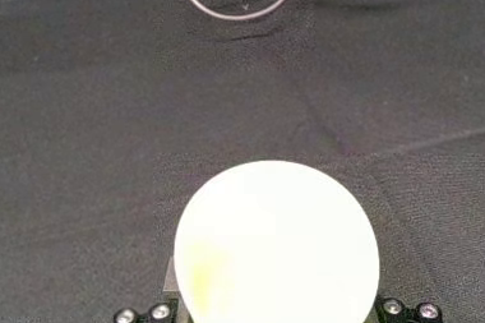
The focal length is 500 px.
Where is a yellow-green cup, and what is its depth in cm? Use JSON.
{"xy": [290, 229], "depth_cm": 16.6}
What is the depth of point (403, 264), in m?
0.23
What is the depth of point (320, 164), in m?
0.28
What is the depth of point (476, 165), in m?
0.28
